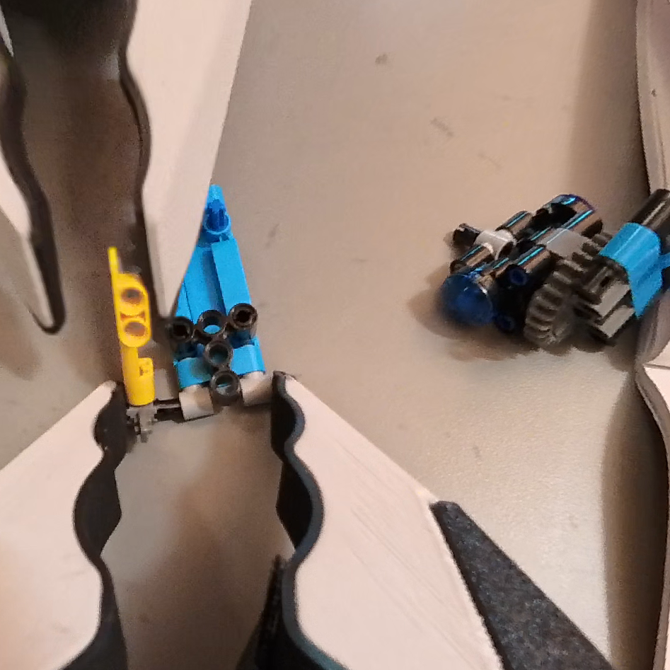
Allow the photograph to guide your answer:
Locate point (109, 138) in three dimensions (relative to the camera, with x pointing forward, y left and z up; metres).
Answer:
(0.184, 0.072, 0.061)

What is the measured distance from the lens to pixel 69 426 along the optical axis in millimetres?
103

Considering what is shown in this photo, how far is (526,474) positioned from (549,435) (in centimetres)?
1.2

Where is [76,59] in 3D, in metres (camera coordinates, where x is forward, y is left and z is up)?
(0.196, 0.087, 0.090)

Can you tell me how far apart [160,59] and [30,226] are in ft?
0.13

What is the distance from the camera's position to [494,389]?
0.16 m

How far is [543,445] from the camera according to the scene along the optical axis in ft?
0.52

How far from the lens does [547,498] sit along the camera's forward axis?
0.501 ft

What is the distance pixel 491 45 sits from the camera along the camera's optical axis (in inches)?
8.56

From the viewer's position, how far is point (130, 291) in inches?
5.20

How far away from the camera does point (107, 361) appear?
0.15 m

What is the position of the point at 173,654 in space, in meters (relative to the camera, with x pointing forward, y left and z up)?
(0.120, 0.038, -0.076)

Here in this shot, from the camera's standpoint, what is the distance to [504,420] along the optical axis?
0.16 m

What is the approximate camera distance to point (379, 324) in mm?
168
